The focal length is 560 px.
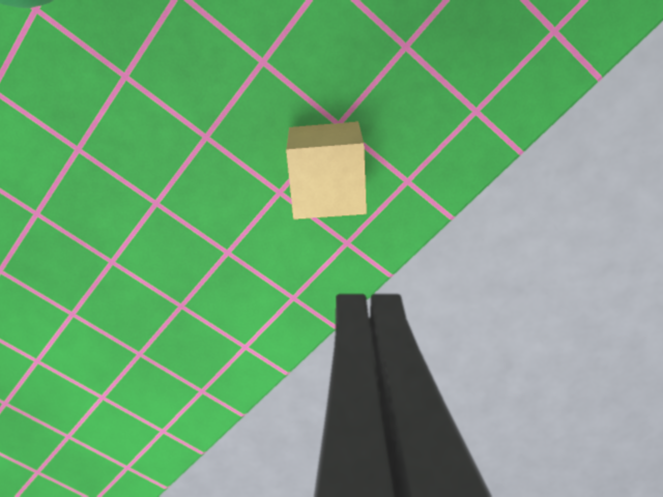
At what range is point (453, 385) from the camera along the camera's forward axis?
135.0cm

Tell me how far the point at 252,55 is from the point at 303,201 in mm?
55

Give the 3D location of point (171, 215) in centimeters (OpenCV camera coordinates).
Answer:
(-6.6, -1.3, 22.8)

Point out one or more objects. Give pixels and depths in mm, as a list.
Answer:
- cube [326, 170]: 193 mm

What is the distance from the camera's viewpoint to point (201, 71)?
201 mm

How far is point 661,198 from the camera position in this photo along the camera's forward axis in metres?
1.13

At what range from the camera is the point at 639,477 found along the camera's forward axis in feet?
4.97

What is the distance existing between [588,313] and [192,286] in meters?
1.20

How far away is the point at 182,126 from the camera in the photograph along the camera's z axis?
210 millimetres

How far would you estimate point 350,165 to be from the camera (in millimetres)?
192

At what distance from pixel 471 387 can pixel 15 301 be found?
1244mm

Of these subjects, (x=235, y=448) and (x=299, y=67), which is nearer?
(x=299, y=67)

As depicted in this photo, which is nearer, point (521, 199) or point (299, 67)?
point (299, 67)

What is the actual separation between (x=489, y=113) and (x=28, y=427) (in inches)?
10.55

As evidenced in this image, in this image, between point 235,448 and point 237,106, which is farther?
point 235,448

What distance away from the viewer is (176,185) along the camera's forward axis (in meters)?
0.22

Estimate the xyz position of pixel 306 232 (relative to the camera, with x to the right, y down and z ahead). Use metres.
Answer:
(-0.011, -0.007, 0.233)

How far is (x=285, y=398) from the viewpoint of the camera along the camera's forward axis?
1.36 metres
